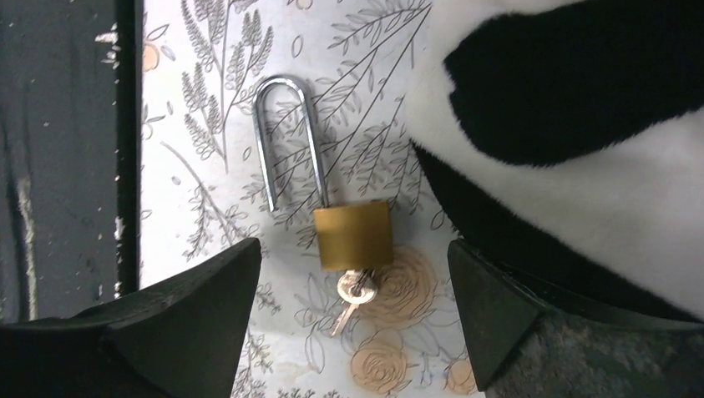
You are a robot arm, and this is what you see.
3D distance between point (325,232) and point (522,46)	0.093 metres
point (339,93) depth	0.143 metres
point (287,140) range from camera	0.148 metres
